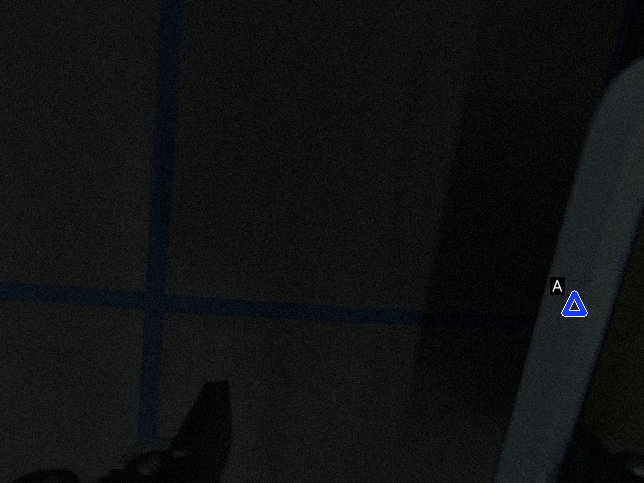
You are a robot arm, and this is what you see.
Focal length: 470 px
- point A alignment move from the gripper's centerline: 5 cm right and 3 cm up
